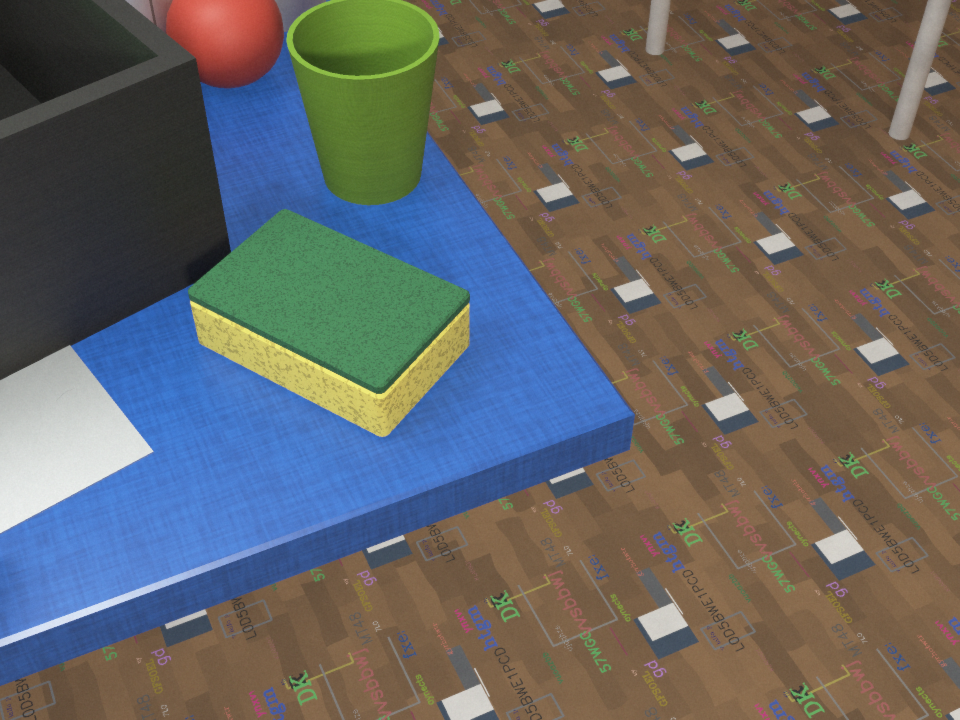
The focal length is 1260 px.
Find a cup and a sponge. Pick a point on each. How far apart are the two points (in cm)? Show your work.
Cup: pixel (371, 109), depth ~ 61.0 cm
Sponge: pixel (332, 320), depth ~ 55.5 cm
Difference across the image ~ 10.5 cm
Depth difference = 61.0 - 55.5 = 5.5 cm
Total distance = sqrt(difference across the image**2 + depth difference**2) = sqrt(10.5**2 + 5.5**2) = 11.9 cm
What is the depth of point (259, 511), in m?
0.527
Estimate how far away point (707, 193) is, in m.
1.652
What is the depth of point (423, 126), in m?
0.644
